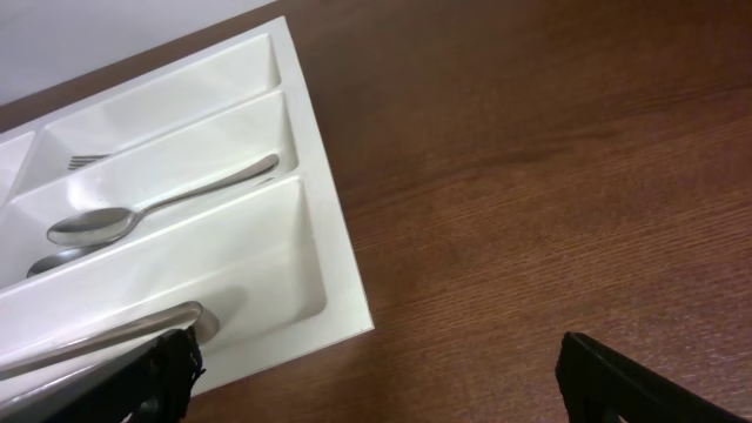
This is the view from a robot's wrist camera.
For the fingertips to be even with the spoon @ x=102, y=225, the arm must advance 20 cm.
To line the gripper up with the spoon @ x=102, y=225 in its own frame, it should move 22 cm left and 7 cm down.
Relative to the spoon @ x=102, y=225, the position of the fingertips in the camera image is lower.
